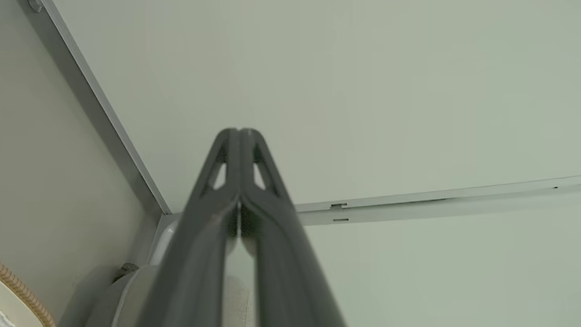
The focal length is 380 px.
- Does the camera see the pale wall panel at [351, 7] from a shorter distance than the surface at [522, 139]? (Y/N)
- Y
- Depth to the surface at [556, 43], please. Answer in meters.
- 0.673 m
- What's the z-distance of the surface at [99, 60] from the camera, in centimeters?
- 66.3 cm
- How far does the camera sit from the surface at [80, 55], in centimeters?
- 65.3 cm
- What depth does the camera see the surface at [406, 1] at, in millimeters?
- 628 mm
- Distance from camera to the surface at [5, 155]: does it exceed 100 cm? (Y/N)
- N
